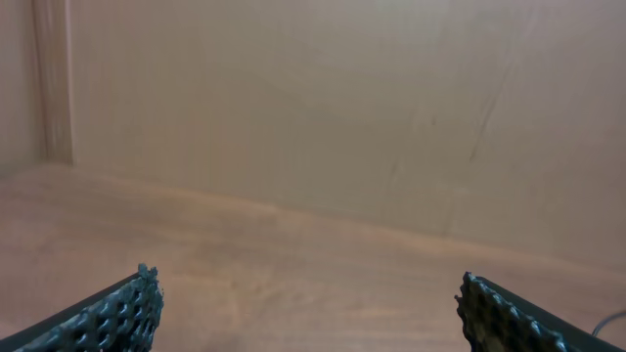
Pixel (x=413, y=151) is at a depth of 63 cm.
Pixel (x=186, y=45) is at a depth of 58 cm.
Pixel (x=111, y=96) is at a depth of 62 cm.
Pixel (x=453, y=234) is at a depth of 69 cm.
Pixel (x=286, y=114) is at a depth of 62 cm.
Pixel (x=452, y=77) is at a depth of 58 cm.
